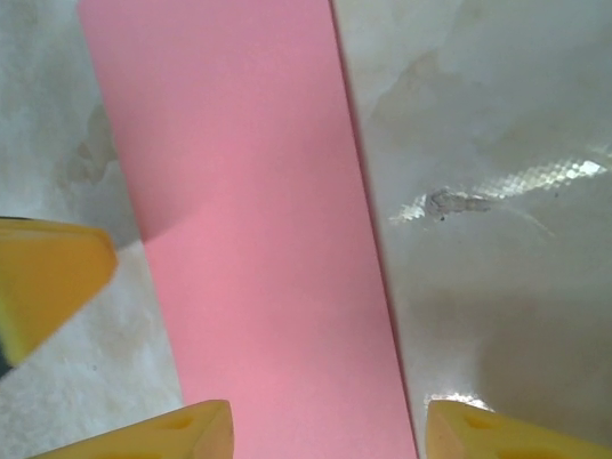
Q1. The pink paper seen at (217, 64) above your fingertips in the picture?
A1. yes

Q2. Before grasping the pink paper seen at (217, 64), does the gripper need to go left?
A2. yes

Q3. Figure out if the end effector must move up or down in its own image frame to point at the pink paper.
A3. up

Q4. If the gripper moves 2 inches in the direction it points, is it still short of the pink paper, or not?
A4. yes

